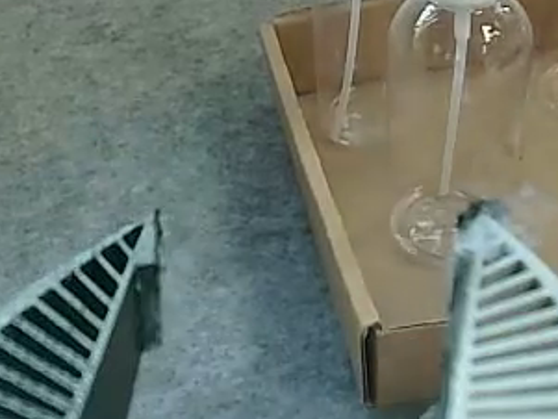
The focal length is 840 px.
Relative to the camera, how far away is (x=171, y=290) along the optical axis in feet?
0.973

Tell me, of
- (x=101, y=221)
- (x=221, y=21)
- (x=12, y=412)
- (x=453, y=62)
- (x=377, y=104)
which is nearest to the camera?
(x=12, y=412)

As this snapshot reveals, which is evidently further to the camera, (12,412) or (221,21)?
(221,21)

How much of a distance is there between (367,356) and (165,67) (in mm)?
189

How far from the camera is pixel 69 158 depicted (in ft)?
1.138

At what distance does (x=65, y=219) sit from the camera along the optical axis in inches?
12.73

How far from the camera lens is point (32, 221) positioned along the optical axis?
12.76 inches

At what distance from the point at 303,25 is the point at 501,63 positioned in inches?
4.32

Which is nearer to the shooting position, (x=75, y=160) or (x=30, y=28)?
(x=75, y=160)

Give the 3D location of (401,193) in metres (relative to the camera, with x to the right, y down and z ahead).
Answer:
(0.045, -0.006, 0.317)

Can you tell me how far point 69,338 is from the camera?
105mm

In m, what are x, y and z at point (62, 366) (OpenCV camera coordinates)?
(-0.026, 0.019, 0.100)

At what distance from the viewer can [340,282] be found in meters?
0.254

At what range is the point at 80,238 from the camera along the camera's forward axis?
12.45 inches

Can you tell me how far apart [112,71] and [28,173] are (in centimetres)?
7.0

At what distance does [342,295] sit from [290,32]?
0.125 meters

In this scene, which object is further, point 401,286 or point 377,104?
point 377,104

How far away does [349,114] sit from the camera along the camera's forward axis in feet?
1.132

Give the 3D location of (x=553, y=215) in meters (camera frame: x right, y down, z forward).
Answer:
(0.094, 0.001, 0.306)

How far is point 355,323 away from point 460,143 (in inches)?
2.94

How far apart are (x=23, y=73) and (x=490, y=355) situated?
335 mm

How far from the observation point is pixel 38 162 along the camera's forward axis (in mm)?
347

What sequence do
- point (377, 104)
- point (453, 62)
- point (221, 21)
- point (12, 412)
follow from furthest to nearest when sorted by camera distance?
1. point (221, 21)
2. point (377, 104)
3. point (453, 62)
4. point (12, 412)
